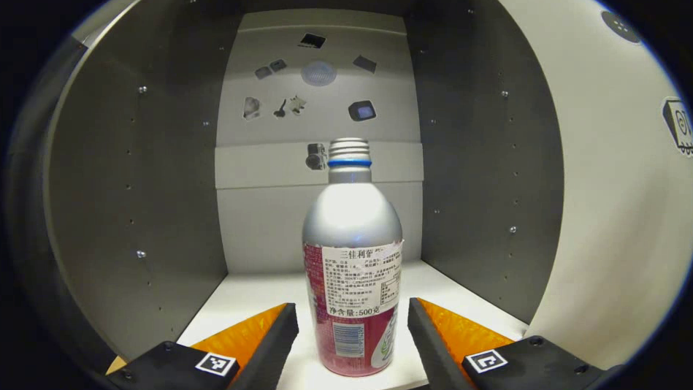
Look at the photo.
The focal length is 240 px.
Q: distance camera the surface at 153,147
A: Approximately 171 millimeters.
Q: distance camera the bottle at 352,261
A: Approximately 116 millimeters.
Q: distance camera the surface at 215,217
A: Approximately 342 millimeters.
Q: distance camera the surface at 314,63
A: Approximately 383 millimeters.
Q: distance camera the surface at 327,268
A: Approximately 120 millimeters.
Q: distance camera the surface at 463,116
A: Approximately 271 millimeters.
